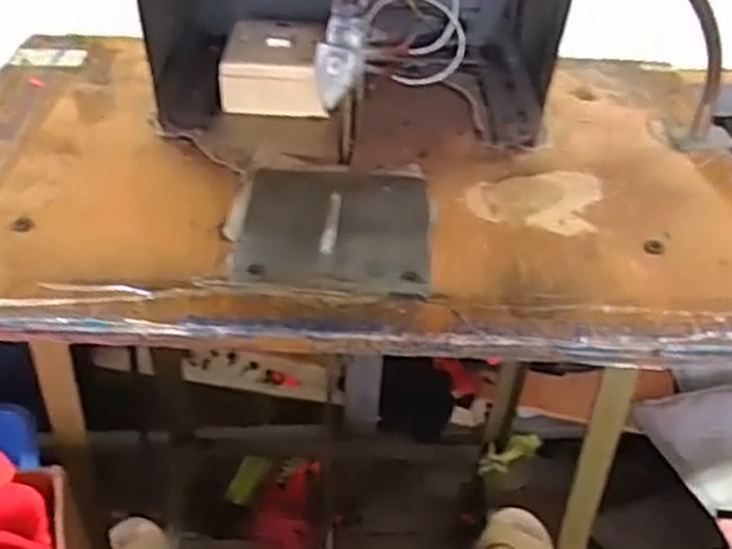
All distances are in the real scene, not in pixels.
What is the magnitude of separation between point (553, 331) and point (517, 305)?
0.030 metres

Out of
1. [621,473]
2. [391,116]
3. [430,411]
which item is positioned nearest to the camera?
[391,116]

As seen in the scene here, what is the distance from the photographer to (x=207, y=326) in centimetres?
48.3

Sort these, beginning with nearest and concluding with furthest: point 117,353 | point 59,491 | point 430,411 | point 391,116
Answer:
point 59,491 < point 391,116 < point 117,353 < point 430,411

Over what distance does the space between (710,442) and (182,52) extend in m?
0.825

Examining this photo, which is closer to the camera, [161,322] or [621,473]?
[161,322]

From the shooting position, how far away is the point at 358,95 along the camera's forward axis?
2.307 ft

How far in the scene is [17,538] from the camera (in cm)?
57.7

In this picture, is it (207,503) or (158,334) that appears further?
(207,503)

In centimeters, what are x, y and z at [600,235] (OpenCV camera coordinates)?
(16.2, -2.7, 56.8)

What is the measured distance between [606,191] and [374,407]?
2.023 feet

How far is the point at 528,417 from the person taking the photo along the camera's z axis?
1.186m

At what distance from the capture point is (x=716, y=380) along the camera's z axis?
118.0cm

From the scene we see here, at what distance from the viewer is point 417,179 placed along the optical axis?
0.606 m

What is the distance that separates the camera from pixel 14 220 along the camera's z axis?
55.7cm

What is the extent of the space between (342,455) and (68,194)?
0.740 m

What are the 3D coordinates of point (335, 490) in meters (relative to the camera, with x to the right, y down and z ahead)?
(-0.046, 0.324, 1.224)

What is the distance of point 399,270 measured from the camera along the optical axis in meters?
0.523

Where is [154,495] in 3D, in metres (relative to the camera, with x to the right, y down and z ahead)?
(-0.258, 0.270, 1.001)

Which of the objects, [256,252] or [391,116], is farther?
[391,116]

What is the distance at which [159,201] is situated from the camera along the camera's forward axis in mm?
578

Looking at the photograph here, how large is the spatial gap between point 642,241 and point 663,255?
0.067ft

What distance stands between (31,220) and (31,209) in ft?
0.041
